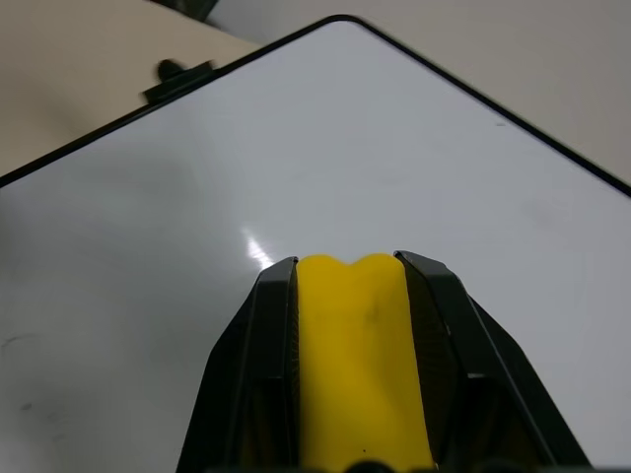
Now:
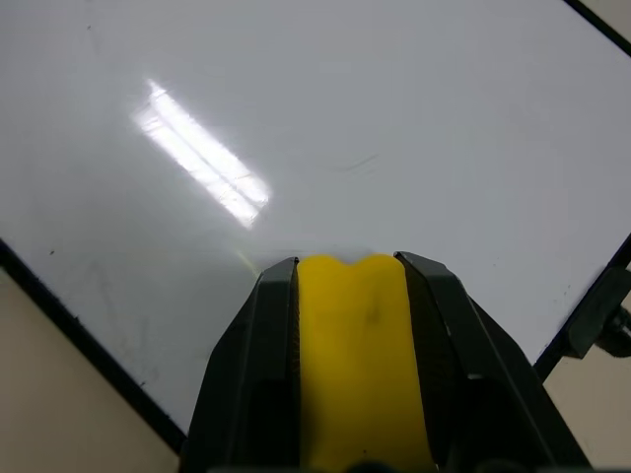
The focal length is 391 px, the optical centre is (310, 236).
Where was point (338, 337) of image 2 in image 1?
moved
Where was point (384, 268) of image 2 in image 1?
moved
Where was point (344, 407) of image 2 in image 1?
moved
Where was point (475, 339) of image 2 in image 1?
on the gripper
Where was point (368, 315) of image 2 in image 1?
moved
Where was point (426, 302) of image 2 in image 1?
on the gripper
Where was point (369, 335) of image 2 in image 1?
moved
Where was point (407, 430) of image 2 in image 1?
moved
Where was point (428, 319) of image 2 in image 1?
on the gripper
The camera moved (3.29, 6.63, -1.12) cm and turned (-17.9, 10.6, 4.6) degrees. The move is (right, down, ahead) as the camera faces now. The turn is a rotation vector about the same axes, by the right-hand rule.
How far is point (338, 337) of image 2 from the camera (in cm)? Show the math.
Match in image 1: it moved, so can't triangulate
Estimated depth ≈ 8.2 cm
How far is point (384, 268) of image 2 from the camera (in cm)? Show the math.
Match in image 1: it moved, so can't triangulate
Estimated depth ≈ 9.2 cm
